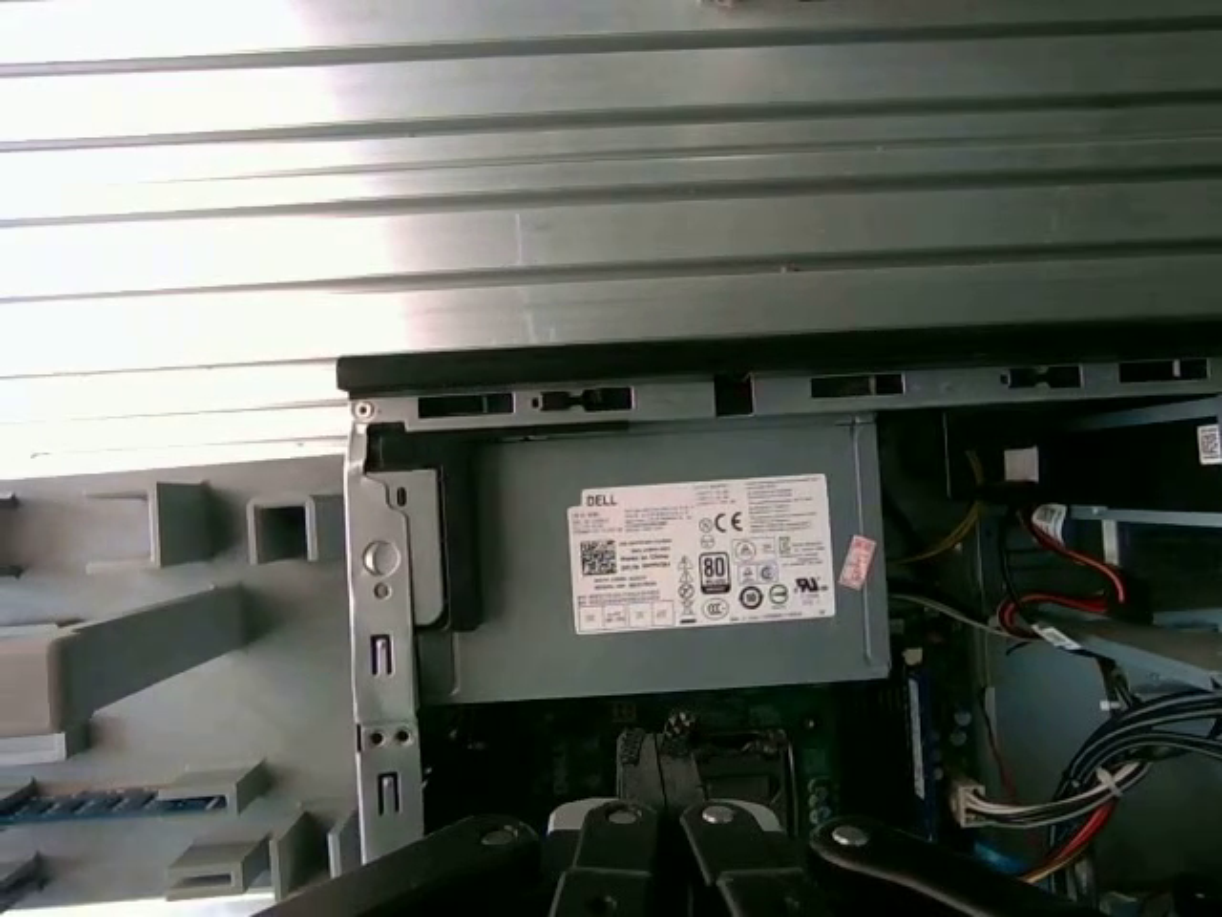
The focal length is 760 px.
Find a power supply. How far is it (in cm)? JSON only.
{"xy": [669, 554], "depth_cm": 22.3}
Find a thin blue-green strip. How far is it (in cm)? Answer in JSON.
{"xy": [79, 799], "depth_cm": 35.6}
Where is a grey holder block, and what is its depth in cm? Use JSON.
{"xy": [136, 650], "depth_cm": 27.9}
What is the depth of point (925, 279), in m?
0.385
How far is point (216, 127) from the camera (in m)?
0.383
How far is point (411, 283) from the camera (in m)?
0.382
